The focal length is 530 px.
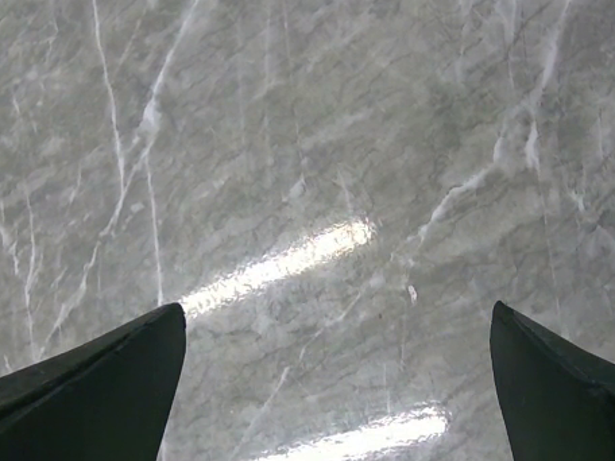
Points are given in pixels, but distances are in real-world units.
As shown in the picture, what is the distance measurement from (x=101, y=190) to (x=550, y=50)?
0.268 m

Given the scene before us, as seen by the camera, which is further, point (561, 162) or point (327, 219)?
point (327, 219)

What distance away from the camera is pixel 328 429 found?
11.34 inches

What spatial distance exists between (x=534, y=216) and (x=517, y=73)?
69 mm

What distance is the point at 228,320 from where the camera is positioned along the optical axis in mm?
310

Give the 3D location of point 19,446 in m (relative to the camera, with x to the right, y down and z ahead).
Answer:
(-0.042, 0.032, 0.080)

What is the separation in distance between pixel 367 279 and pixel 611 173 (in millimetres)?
128

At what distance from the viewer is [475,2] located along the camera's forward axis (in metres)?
0.254

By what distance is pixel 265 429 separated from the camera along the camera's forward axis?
0.303m

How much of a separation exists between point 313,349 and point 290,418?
0.043 m

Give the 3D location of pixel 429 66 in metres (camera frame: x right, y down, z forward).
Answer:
(0.061, -0.081, 0.263)

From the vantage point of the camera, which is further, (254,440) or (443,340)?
(254,440)

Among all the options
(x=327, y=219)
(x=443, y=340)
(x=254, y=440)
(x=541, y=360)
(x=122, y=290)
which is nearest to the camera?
(x=541, y=360)

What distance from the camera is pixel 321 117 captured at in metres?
0.285

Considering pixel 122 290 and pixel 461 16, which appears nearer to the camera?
pixel 461 16

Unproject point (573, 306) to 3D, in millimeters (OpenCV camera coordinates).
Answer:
(126, 36, 239)

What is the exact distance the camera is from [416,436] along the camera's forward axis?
269mm

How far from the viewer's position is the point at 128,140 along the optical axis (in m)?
0.333

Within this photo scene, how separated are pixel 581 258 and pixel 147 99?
25.7cm

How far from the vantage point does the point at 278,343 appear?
29.8 centimetres

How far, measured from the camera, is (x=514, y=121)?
0.248m

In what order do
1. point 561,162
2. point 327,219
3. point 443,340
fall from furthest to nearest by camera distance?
point 327,219 → point 443,340 → point 561,162

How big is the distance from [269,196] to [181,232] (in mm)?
61
